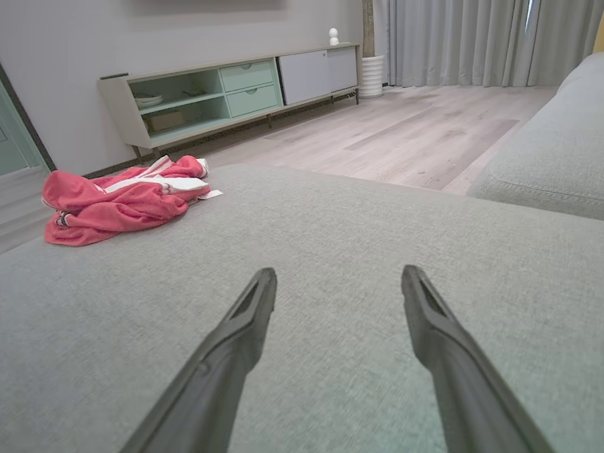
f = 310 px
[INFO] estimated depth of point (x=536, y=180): 16.2 inches
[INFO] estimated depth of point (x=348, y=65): 109.5 inches
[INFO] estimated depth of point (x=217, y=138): 99.4 inches
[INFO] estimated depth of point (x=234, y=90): 83.8 inches
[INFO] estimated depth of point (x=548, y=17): 100.2 inches
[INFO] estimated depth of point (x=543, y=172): 16.3 inches
